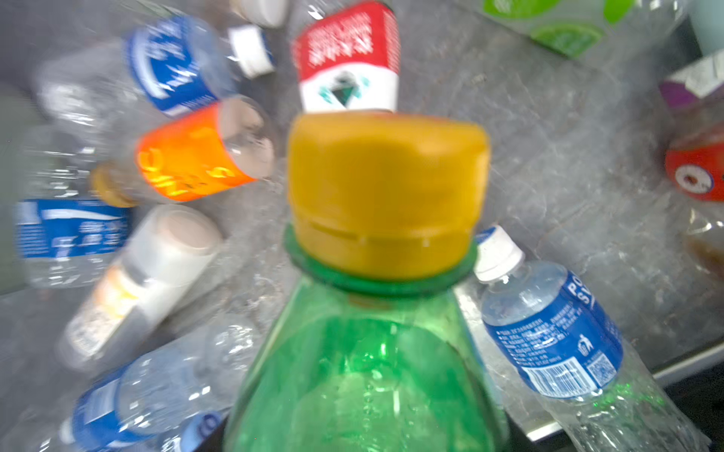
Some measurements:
Operator: Are the camera and the spot at (563, 37) separated by more than 12 centimeters?
Robot: Yes
Operator: Please identify which of the spot at (575, 176) and the spot at (118, 190) is nearest the camera.
Robot: The spot at (575, 176)
Operator: Please report the distance between the lens and the spot at (509, 282). Report lengths in cm.
Robot: Roughly 16.1 centimeters
Operator: Identify whichever of the spot at (609, 28) and the spot at (613, 227) lies farther from the camera.
Robot: The spot at (613, 227)
Operator: What's the distance to the spot at (333, 348) from the camera position, in cm?
Robot: Roughly 7.2 centimeters
Operator: Tell me how far it is between the spot at (118, 190) and the spot at (613, 227). Report lengths in cm.
Robot: Roughly 38.9 centimeters
